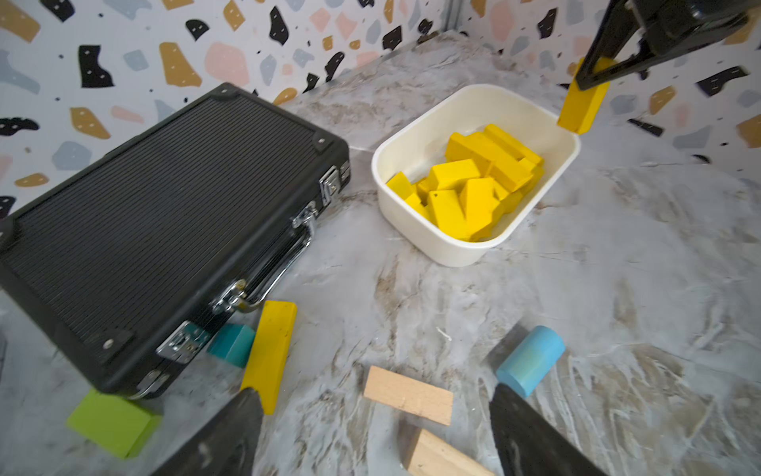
What lateral offset do the fingertips have to make up to be aligned with the black case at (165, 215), in millimeters? Number only. Count left as positive.
198
Quick one: is the teal cube leftward of the tool tip? Return a boolean.
true
Determine if the end effector, advanced 60 mm along its pointing direction, would still be short of the teal cube. Return a boolean.
true
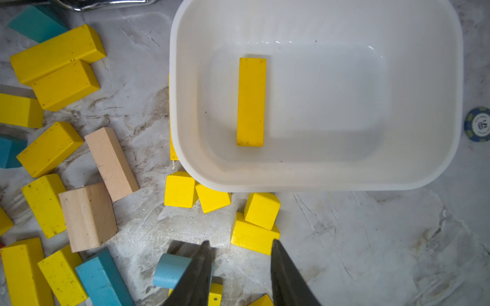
What lateral offset do the fingertips have to make up to be aligned with the yellow cube, in millimeters? Number only. Positive means left.
-21
Determine if the end effector, advanced 94 mm along its pointing direction, would still be short of the yellow cube. Return a boolean.
false
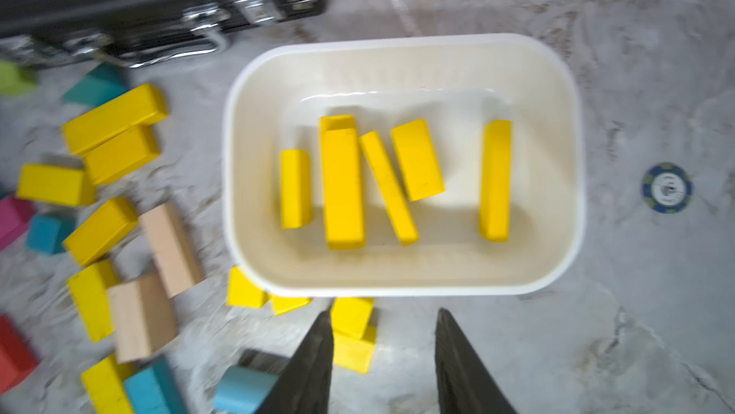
What lateral offset do the fingertips have to make up to be aligned with the white tray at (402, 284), in millimeters? Number only. Count left as positive.
-11
Determine if the end effector, advanced 90 mm along its pointing direction, would still be short of the poker chip. Return a boolean.
true
